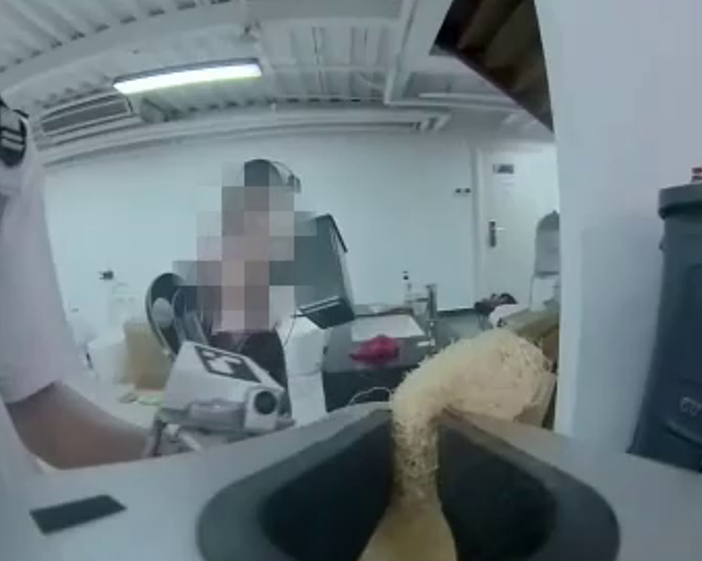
depth reading for point [454, 249]: 3357 mm.
Euclidean point [235, 458]–point [514, 446]: 74 mm.
foreground pick, the yellow sponge at [466, 386] vs point [452, 261]: The yellow sponge at [466, 386].
direct distance the yellow sponge at [466, 386]–point [162, 241]: 3755 mm.
depth reading for point [382, 315]: 1578 mm.
farthest of point [514, 446] and point [162, 241]: Point [162, 241].
